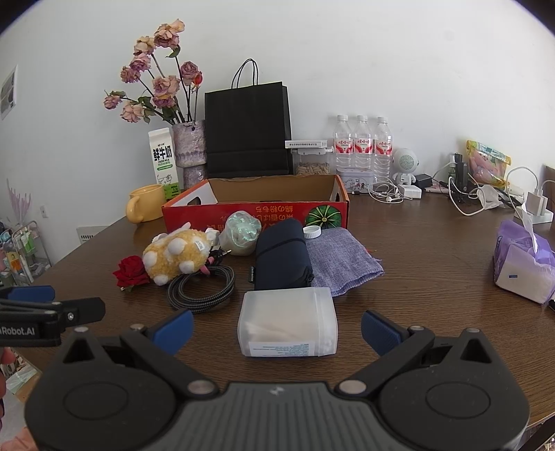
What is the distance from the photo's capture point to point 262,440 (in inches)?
1.55

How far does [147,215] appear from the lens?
1.948 feet

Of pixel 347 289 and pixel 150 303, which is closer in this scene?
pixel 347 289

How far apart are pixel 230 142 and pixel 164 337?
732mm

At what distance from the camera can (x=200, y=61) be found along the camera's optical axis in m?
0.698

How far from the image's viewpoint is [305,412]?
0.047 meters

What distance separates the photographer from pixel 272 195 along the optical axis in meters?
0.633

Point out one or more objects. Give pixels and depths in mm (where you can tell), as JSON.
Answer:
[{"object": "tissue pack", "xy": [524, 263]}, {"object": "lilac cloth", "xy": [343, 260], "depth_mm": 310}, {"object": "coiled braided cable", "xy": [203, 288]}, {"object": "crumpled plastic bottle", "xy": [241, 236], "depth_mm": 371}, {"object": "white translucent box", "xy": [288, 324], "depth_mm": 209}, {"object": "dark blue pouch", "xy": [281, 260], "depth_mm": 304}]

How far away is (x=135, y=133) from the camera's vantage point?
2.809 ft

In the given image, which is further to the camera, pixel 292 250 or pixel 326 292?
pixel 292 250

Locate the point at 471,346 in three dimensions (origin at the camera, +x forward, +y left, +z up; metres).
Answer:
(0.066, -0.067, -0.033)

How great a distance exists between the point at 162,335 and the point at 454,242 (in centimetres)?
48.9

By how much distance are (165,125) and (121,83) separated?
1.073ft

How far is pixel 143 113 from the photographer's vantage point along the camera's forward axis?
647 millimetres

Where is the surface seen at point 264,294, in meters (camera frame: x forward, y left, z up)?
(0.247, 0.013, -0.041)

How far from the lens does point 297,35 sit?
0.617 meters

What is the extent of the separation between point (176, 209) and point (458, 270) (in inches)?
18.90

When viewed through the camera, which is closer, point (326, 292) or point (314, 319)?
point (314, 319)
